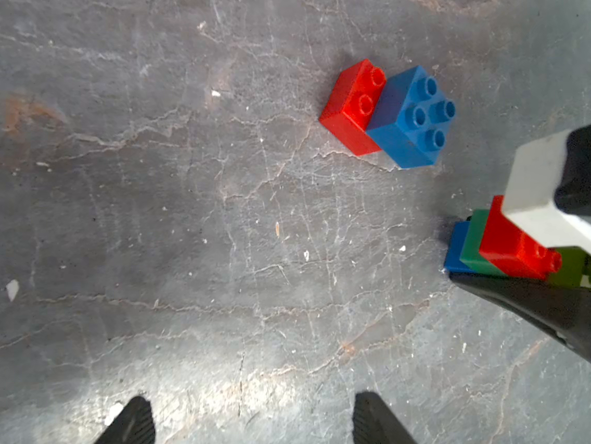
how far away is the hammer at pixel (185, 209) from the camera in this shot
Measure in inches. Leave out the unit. no hammer in view
depth from camera for the blue brick at pixel (411, 118)
Measure in inches. Leave out the unit. 6.5
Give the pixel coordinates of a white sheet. not found
